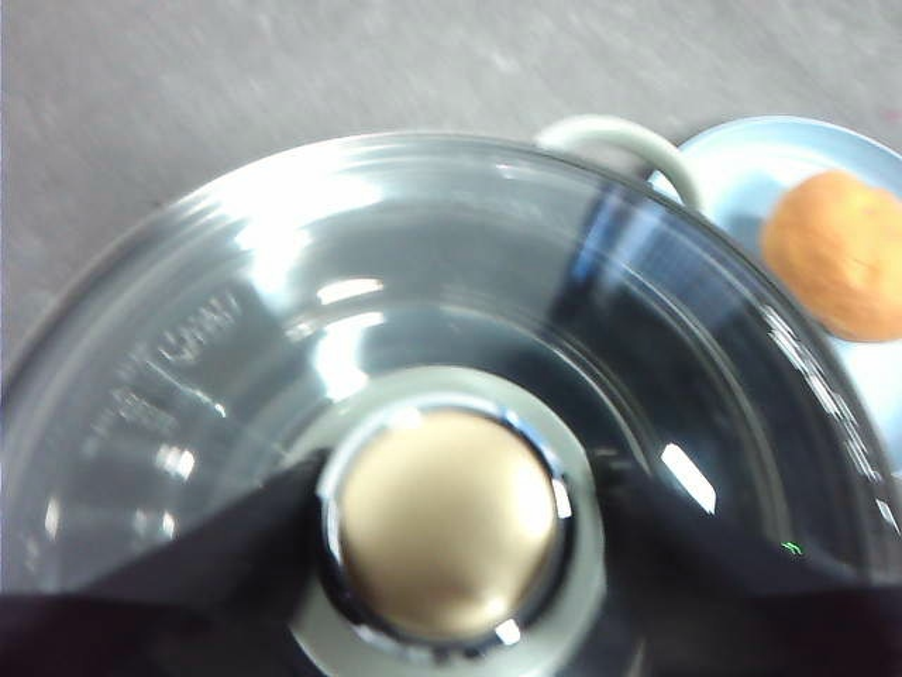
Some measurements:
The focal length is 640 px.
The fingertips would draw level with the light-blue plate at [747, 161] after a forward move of 10.1 in.
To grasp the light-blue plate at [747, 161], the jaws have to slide right.
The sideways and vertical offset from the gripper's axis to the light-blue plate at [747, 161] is 6.3 in to the right and 1.5 in up.
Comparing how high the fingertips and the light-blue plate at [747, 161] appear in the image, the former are lower.
